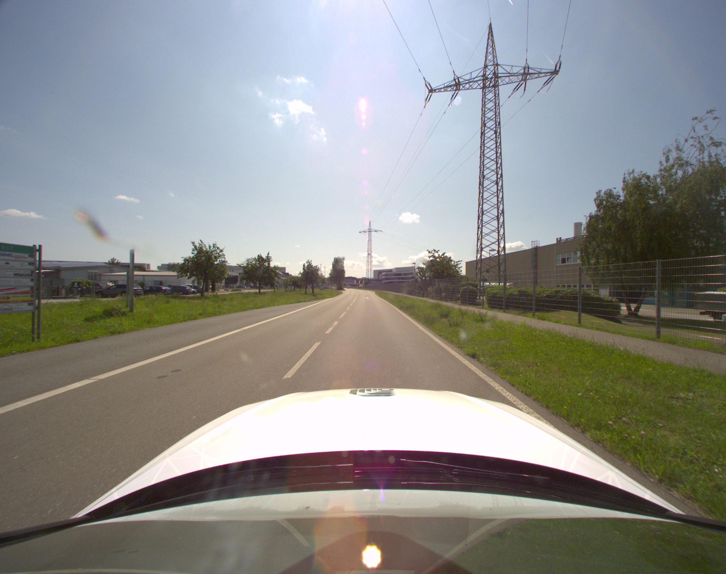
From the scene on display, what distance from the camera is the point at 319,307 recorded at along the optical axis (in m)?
20.8

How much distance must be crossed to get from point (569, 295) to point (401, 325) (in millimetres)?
11356

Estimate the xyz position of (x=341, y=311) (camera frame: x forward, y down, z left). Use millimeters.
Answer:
(17247, 1630, 1705)

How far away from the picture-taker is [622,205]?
18.3m

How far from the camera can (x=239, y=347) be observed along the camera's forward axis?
23.5ft

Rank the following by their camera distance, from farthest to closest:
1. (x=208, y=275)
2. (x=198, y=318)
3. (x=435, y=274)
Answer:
(x=435, y=274), (x=208, y=275), (x=198, y=318)

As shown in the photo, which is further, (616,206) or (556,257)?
(556,257)

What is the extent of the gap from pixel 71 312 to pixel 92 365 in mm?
10003

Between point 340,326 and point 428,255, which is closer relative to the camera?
point 340,326

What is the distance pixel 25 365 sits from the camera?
222 inches

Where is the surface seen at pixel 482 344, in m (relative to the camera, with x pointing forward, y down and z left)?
(6.71, 1.44, -2.83)

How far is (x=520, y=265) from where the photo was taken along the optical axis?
6050cm

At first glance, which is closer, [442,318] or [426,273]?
[442,318]

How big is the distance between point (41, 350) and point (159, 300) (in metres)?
14.6

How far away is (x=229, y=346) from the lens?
23.4ft

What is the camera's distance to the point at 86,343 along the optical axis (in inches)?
313

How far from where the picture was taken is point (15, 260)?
283 inches

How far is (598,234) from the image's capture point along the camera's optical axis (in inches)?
720

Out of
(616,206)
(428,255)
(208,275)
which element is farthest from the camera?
(428,255)

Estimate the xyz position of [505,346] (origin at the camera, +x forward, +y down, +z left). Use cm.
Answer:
(638, 141, -322)

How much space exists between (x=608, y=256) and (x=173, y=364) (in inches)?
934

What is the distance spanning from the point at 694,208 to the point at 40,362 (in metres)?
26.9

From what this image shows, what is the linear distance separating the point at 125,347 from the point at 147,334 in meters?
2.25
